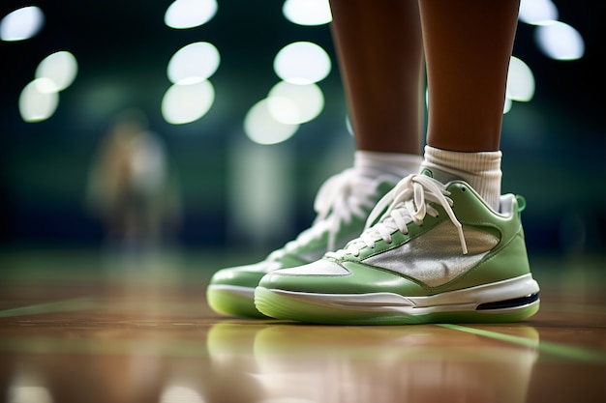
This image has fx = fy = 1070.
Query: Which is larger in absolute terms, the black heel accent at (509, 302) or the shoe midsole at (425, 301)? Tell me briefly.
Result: The shoe midsole wins.
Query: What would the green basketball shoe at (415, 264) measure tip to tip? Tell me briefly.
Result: Estimated 28.5 cm.
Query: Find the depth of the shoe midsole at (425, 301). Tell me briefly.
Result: Its depth is about 109.6 cm.
